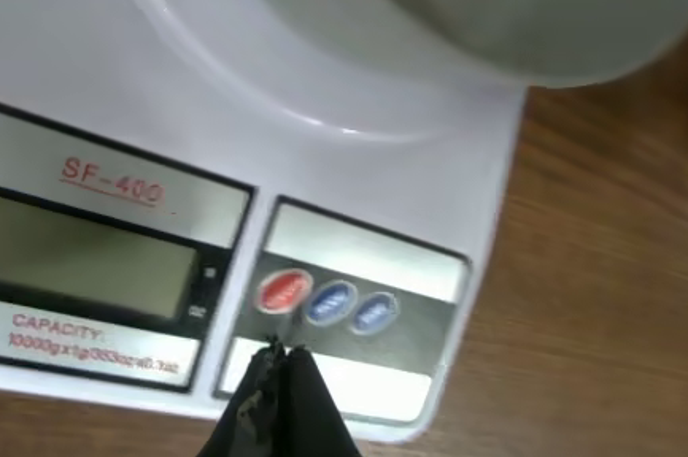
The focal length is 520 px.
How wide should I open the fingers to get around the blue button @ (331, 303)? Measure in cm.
1.5 cm
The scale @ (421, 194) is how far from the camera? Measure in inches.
6.0 in
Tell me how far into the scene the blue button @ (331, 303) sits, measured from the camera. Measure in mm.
144 mm
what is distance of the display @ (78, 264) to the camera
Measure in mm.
120 mm
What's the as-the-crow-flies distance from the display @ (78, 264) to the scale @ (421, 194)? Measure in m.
0.094 m
